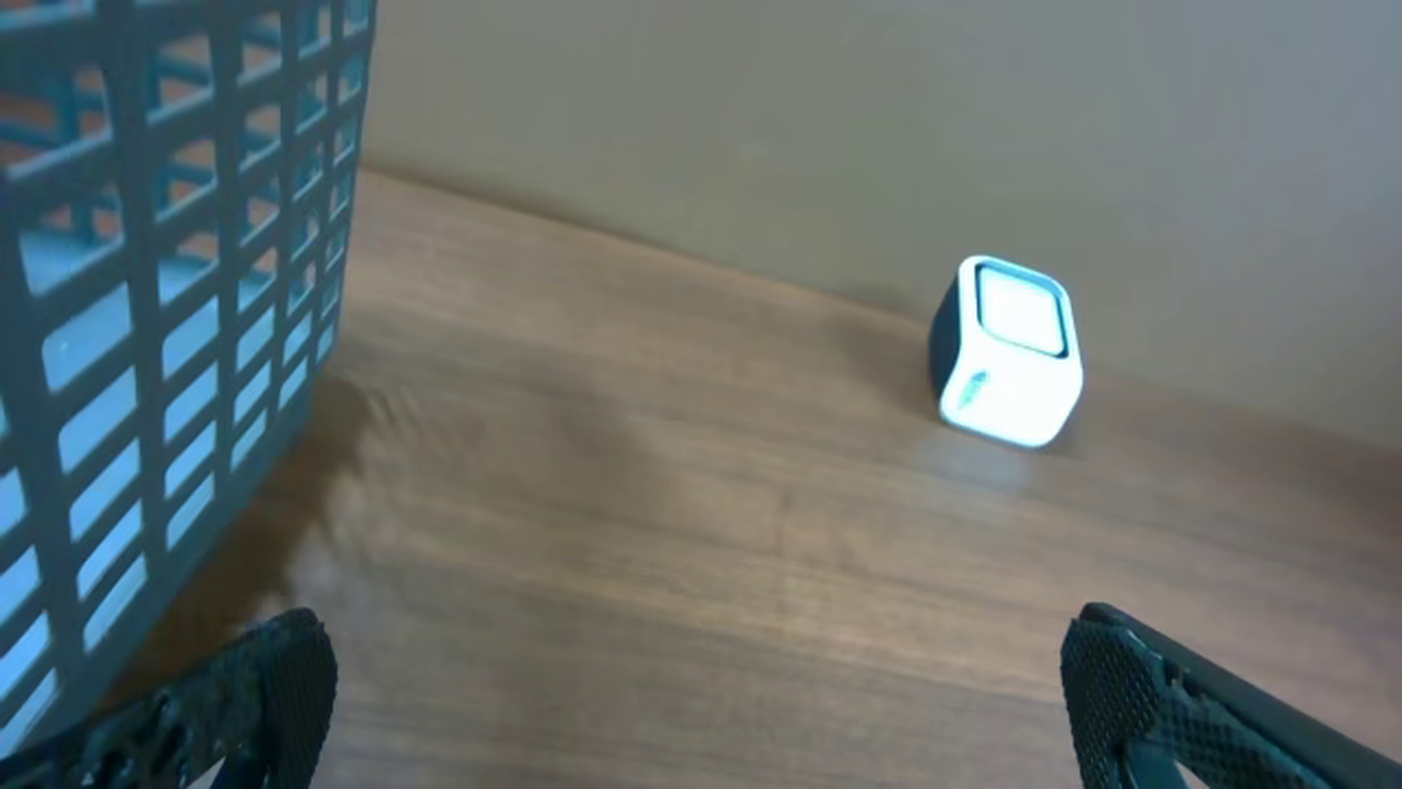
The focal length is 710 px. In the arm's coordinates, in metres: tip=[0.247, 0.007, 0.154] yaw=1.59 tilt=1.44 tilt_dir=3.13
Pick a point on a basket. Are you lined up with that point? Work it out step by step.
Basket: pixel (182, 106)
Where the gripper would land if lowered straight down: below the image
Offset right in the image ≈ -0.123 m
Offset up in the image ≈ 0.103 m
Image right, in the arm's axes = (cos(yaw), sin(yaw)) = (cos(1.59), sin(1.59)) = (-0.019, 1.000)
Image up, in the arm's axes = (-sin(yaw), cos(yaw)) = (-1.000, -0.019)
Move = offset right × image right + offset up × image up = -0.123 × (-0.019, 1.000) + 0.103 × (-1.000, -0.019) = (-0.101, -0.125) m
Goal = tip + move = (0.247, 0.007) + (-0.101, -0.125) = (0.146, -0.118) m
Length of the move = √((-0.101)² + (-0.125)²) = 0.161 m
Lined up (within 0.02 m)? 0.161 ≥ 0.02, so no
